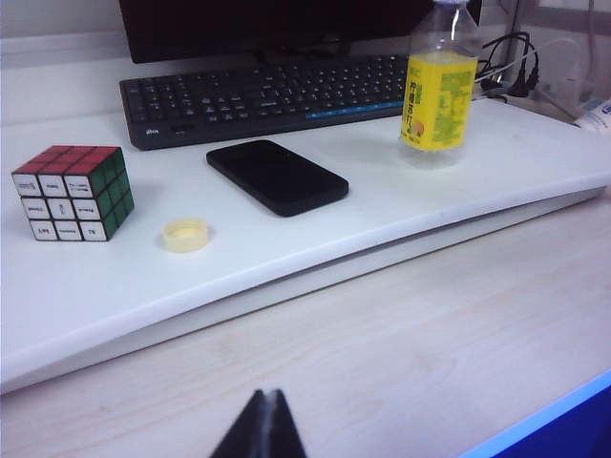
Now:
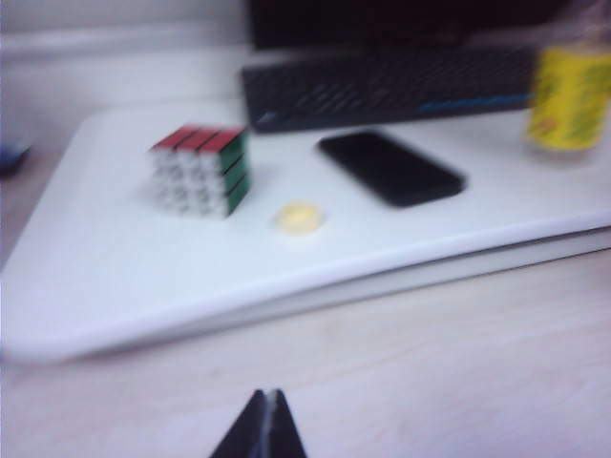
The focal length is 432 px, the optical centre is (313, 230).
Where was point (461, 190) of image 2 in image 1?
[345, 195]
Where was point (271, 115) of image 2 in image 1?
[155, 130]
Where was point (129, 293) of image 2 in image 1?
out of view
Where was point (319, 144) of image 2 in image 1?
[206, 158]
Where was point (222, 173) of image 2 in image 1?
[95, 196]
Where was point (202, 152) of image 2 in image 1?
[69, 176]
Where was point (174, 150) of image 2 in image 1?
[36, 176]
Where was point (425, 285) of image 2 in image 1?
[317, 289]
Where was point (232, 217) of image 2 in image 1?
[113, 239]
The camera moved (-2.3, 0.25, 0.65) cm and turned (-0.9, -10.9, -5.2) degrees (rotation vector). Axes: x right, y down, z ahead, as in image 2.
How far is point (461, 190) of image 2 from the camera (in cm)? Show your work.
Same point in image 1: (345, 195)
Lens distortion: small
Corrected for the turn = (345, 195) rotated by (0.9, 10.9, 5.2) degrees = (433, 194)
Disparity in x = 433 − 461 = -28 px
Pixels from centre = 433 − 313 = 120 px
Depth = (focal length × move right − pixels from centre × move ahead) ÷ disparity = (432 × (-2.3) − 120 × 0.65) ÷ (-28) = (-993.6 − 78) ÷ (-28) = -1071.6 ÷ (-28) = 38.3 cm
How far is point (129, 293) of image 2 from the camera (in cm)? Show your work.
Same point in image 1: out of view, so can't triangulate
Depth by eye ≈ 28.1 cm
